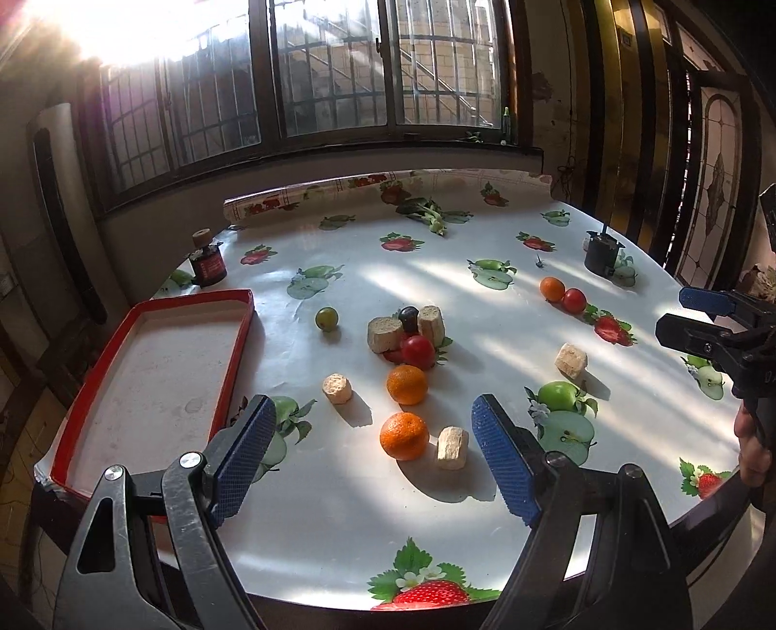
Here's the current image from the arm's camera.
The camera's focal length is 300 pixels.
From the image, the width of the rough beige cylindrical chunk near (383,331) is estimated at 3 centimetres.
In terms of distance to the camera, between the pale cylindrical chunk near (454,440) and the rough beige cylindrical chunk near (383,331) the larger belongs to the rough beige cylindrical chunk.
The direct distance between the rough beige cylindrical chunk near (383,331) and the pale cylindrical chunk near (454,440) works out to 13 centimetres.
